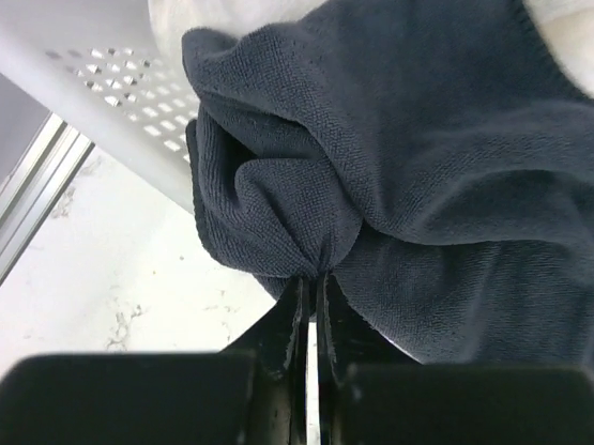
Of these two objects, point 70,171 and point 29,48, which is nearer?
point 29,48

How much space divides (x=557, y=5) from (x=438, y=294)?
128 millimetres

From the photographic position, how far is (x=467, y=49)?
0.537 ft

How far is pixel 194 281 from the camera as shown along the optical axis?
30.1 centimetres

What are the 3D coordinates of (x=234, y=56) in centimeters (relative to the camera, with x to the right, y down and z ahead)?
(-2.0, -5.3, 13.4)

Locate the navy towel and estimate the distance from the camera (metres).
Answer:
[420,184], 0.141 metres

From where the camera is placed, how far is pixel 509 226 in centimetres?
14.3

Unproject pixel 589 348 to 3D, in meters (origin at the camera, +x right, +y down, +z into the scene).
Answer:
(0.109, 0.047, 0.149)

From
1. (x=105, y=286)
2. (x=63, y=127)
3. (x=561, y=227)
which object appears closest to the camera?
(x=561, y=227)

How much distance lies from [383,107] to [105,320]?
0.26 metres

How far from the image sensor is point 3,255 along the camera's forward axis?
0.31 meters

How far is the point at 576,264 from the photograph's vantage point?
147mm

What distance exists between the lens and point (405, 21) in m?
0.17

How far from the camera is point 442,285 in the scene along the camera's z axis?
0.16m

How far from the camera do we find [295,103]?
132 millimetres

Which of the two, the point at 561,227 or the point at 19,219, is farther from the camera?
the point at 19,219

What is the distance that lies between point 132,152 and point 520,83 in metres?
0.16

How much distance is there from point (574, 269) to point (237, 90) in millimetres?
135
